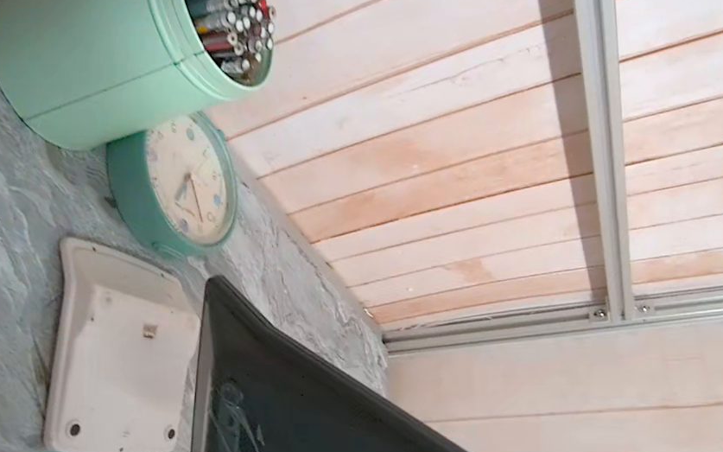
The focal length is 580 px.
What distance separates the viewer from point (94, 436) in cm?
38.9

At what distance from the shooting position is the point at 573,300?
89.1cm

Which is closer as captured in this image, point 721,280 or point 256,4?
point 256,4

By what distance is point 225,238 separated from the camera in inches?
20.77

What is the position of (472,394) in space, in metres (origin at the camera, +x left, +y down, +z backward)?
(-0.179, 0.257, -0.903)

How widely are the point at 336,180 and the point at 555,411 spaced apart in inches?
18.31

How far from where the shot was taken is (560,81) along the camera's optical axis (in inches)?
23.23

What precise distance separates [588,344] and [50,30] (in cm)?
78.1

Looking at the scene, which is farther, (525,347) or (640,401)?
(525,347)

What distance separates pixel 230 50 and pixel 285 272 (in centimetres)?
37.1

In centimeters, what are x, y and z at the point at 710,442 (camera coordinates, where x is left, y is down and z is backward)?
(-46.5, 27.3, -74.0)

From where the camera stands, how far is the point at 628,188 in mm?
685

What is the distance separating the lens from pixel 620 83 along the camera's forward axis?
57.8cm

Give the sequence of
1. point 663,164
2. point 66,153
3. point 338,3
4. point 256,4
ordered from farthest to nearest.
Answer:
point 663,164 → point 338,3 → point 66,153 → point 256,4

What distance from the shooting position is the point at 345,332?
2.641ft

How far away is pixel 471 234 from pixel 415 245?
76mm

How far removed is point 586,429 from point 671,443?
0.110m

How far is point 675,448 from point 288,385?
2.484 feet

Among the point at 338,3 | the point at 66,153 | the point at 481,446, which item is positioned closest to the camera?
the point at 66,153

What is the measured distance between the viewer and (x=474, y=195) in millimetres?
720

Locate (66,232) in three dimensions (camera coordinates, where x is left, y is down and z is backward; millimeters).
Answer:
(212, 8, -422)

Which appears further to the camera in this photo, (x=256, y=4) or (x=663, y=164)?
(x=663, y=164)

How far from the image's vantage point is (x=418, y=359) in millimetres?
971
